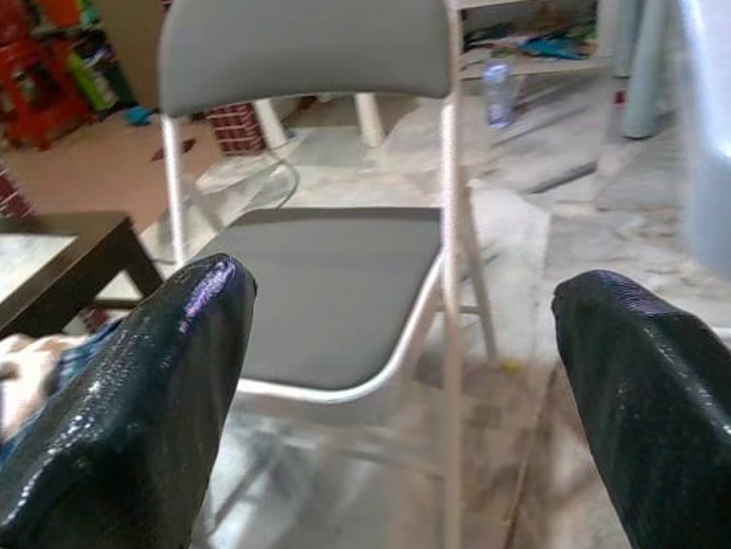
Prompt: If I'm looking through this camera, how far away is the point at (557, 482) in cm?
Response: 83.1 cm.

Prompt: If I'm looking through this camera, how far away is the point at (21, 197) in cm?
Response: 115.2 cm.

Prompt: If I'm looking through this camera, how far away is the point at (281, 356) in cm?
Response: 56.6 cm.

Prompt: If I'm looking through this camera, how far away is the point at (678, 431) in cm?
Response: 6.6 cm.

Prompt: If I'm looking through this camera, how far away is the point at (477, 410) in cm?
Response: 95.4 cm.

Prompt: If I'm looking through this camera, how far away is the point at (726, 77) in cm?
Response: 18.5 cm.

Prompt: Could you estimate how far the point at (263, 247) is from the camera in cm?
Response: 76.9 cm.

